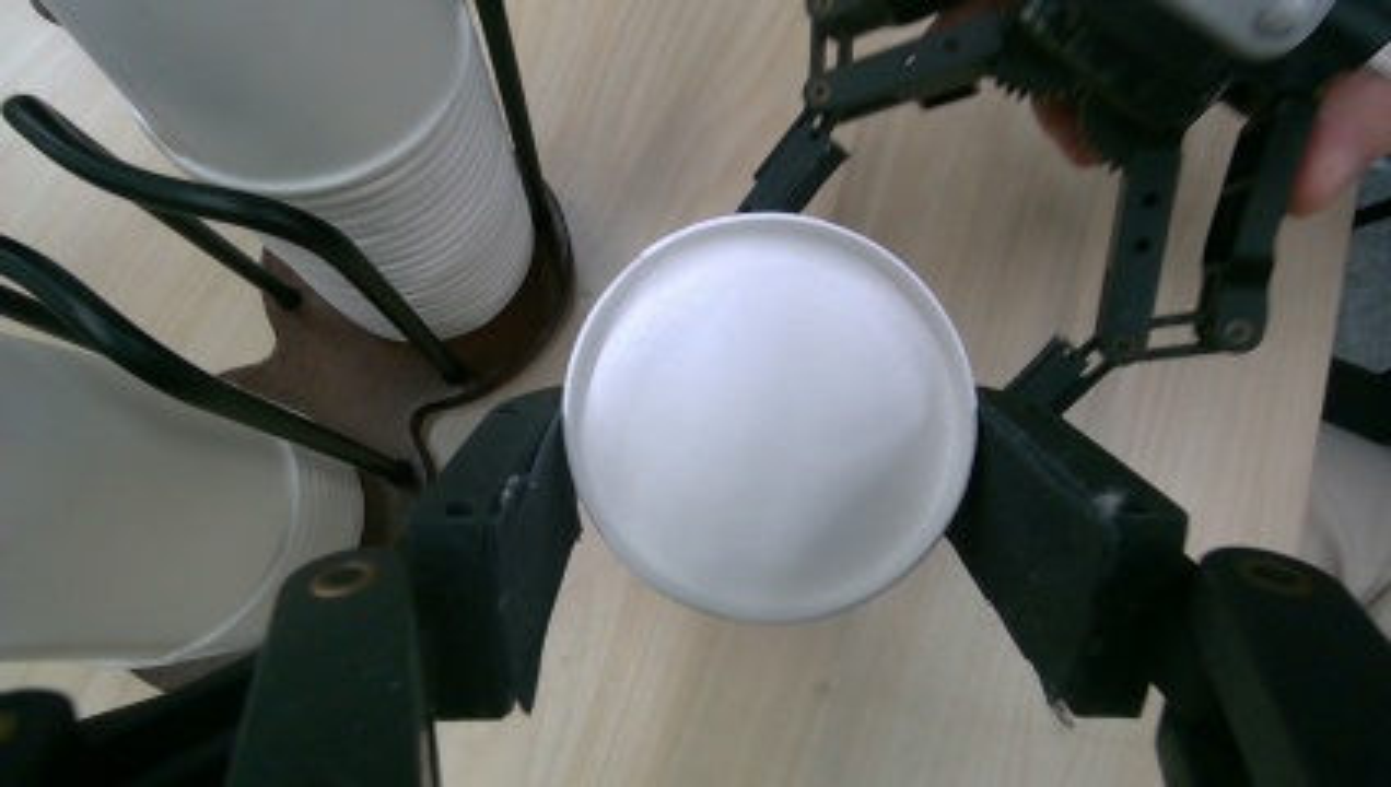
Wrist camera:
Q: In standard image pixel coordinates, would the check x(the smooth white cup at pixel (165, 509)) < x(the white paper cup at pixel (769, 395)) pass? Format: JSON
A: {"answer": "yes"}
Q: Along the image's horizontal, which way should someone push the smooth white cup at pixel (165, 509) to move it toward the white paper cup at pixel (769, 395), left or right? Format: JSON
A: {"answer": "right"}
